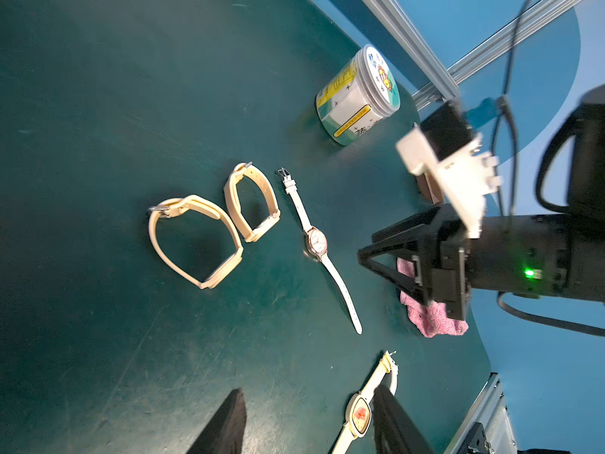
If a finger tracing straight across the picture must touch the jar before the larger looped watch located at 223,269, does it start from the left or right?
right

Shove the jar toward the larger looped watch located at 223,269: does it go left or right in this picture?
left

If the camera fired its flash, would the jar catch less of that light than the smaller looped watch located at 264,228?
yes

Towing the jar and the larger looped watch located at 223,269 away from the lens together, is the jar the trailing one?
no

